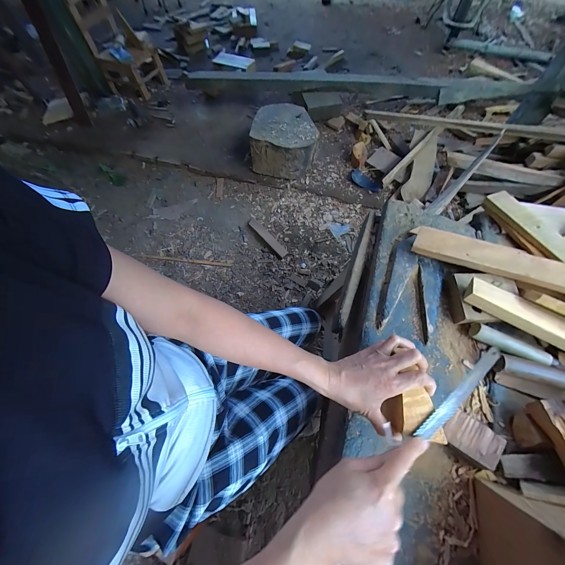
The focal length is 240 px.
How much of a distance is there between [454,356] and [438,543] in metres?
0.26

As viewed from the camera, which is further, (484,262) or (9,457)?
(484,262)

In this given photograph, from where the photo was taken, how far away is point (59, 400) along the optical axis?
15.0 cm

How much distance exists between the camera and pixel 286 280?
121.7cm

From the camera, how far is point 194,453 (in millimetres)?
346

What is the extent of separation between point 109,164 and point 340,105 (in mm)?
1568

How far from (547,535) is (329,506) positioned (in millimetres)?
226

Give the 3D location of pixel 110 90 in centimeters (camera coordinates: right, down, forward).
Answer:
(-120.2, -133.9, 165.5)

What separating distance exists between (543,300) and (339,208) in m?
1.07

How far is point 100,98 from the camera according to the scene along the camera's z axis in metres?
1.61

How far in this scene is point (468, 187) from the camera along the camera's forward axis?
1.23 metres

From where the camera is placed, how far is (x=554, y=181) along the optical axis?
1080 mm

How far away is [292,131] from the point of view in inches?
51.74

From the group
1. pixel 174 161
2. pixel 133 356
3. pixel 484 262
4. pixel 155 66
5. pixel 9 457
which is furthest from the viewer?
pixel 155 66

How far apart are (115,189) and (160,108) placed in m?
0.69

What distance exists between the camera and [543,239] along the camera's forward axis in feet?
1.56

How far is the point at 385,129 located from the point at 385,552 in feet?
6.23

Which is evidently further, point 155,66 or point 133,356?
point 155,66

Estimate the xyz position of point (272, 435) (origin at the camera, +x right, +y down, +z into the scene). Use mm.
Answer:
(-20, 299, 463)

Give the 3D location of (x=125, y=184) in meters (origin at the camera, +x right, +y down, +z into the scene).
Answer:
(-0.968, -0.602, 1.464)

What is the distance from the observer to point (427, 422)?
0.982 ft

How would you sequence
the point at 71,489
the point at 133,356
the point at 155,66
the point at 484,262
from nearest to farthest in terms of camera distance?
the point at 71,489
the point at 133,356
the point at 484,262
the point at 155,66
